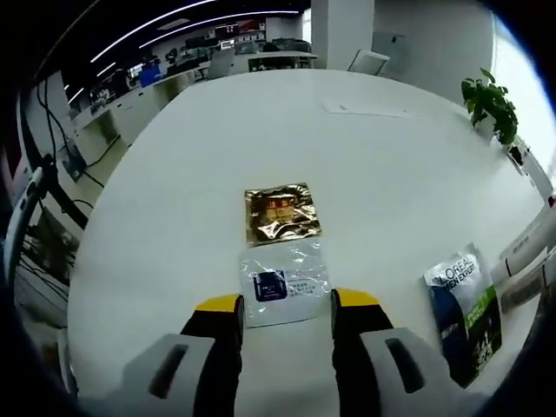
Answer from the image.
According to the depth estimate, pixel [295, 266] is 138 millimeters from the camera.
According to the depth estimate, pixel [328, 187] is 190 millimeters from the camera.
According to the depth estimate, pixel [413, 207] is 168 millimeters from the camera.
